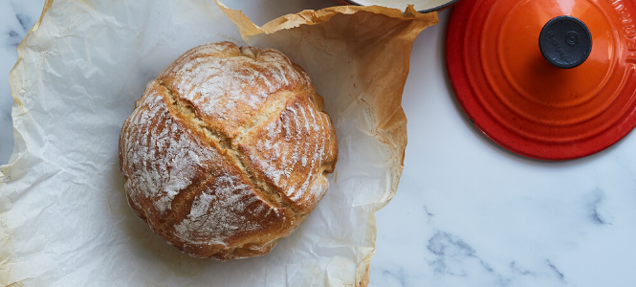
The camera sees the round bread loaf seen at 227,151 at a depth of 0.489 m.
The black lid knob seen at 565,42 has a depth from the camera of 0.547 m.
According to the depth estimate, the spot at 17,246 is 0.501 m from the camera.
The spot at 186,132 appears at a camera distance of 0.489 m.
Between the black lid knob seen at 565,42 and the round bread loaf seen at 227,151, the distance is 0.333 m.
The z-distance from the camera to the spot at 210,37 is 0.563 m.
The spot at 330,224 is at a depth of 0.564 m.
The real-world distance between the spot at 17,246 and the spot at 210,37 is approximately 0.255 m.
